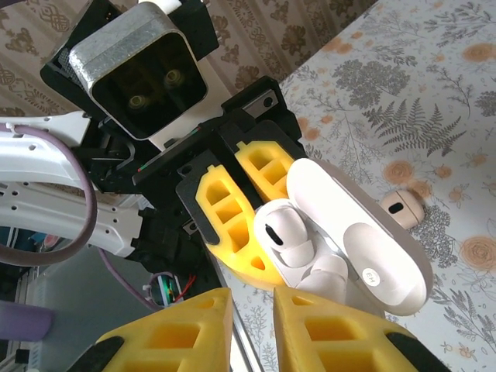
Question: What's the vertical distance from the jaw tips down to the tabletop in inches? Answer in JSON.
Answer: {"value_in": 13.3}

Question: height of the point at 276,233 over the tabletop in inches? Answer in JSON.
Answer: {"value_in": 13.2}

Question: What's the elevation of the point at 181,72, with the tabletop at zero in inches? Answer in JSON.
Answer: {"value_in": 14.6}

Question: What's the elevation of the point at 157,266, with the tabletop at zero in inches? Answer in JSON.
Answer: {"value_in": 3.5}

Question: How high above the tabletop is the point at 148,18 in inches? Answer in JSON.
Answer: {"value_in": 15.4}

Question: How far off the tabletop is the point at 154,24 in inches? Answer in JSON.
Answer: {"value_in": 15.3}

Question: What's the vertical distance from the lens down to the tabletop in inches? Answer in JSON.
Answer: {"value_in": 16.7}

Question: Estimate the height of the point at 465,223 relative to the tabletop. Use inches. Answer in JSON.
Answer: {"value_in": 0.0}

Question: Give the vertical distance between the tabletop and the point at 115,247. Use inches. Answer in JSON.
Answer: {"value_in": 6.8}

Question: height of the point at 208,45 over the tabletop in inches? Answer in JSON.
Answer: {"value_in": 14.3}

